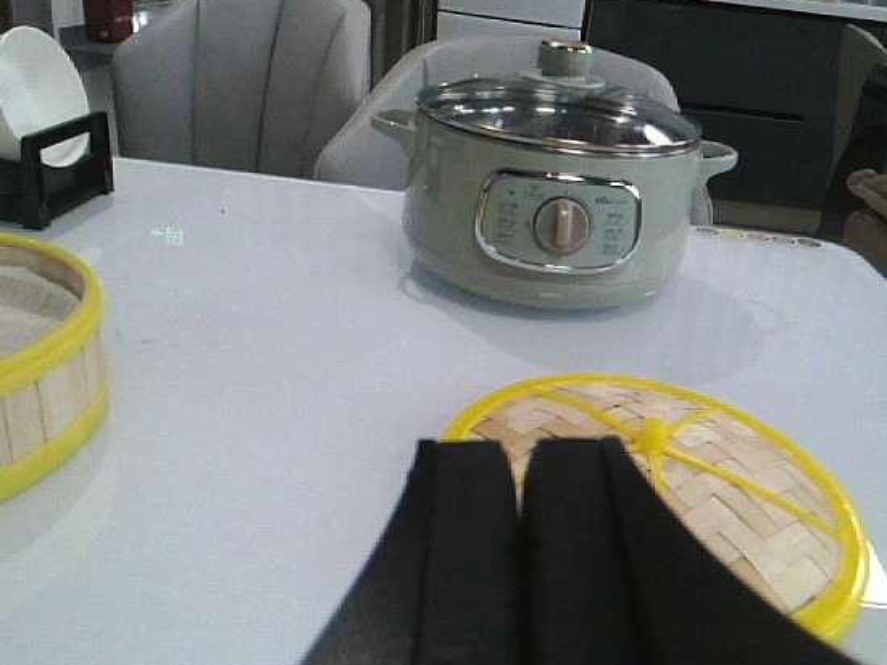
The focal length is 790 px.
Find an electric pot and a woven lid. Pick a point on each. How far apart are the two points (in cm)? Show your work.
Electric pot: at (557, 189), depth ~ 56.3 cm
Woven lid: at (747, 491), depth ~ 38.9 cm
Difference across the image ~ 18.7 cm
Depth difference = 56.3 - 38.9 = 17.4 cm
Total distance = sqrt(difference across the image**2 + depth difference**2) = sqrt(18.7**2 + 17.4**2) = 25.5 cm
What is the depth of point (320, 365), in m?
0.522
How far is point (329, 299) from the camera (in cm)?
61.6
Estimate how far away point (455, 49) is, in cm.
104.5
